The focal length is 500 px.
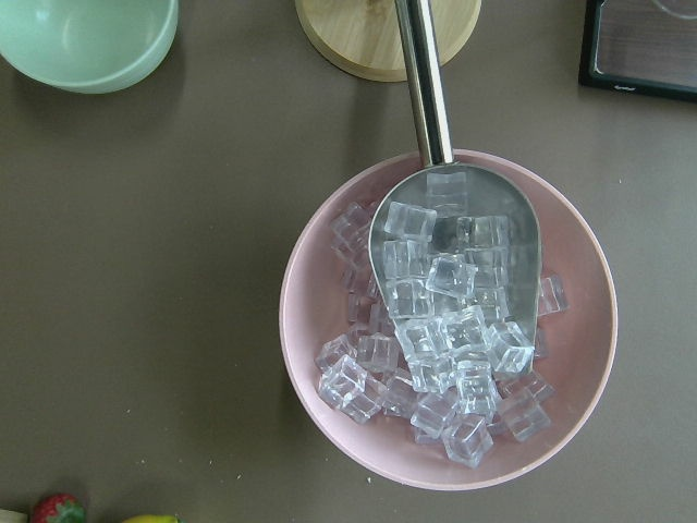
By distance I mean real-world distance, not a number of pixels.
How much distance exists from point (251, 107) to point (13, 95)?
0.19m

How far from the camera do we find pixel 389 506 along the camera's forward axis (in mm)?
380

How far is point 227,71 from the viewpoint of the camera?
0.41 metres

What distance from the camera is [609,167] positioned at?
403 mm

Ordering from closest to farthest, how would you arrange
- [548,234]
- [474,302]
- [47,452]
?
[474,302] < [548,234] < [47,452]

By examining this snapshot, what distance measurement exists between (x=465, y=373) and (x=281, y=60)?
281mm

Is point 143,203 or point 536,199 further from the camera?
point 143,203

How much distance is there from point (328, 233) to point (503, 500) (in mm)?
245

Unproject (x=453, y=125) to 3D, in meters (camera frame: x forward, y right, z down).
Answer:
(0.405, 0.083, -0.108)

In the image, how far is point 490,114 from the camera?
40.5cm

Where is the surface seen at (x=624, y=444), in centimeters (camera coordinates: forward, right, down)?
(38.7, 21.1, 14.2)

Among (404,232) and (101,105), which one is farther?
(101,105)

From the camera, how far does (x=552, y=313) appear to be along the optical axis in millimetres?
348

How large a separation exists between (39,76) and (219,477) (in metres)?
0.31

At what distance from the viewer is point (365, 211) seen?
1.083 feet

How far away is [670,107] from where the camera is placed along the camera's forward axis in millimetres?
408

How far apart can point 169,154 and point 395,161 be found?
198mm

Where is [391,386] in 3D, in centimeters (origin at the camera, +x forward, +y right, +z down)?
(33.1, 2.7, 8.3)

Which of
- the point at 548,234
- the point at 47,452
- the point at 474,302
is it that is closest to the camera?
the point at 474,302

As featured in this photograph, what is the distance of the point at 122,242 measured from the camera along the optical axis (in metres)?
0.39

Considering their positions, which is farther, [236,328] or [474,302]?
[236,328]

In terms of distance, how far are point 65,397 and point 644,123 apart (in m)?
0.50

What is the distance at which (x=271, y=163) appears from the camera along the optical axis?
0.40 meters
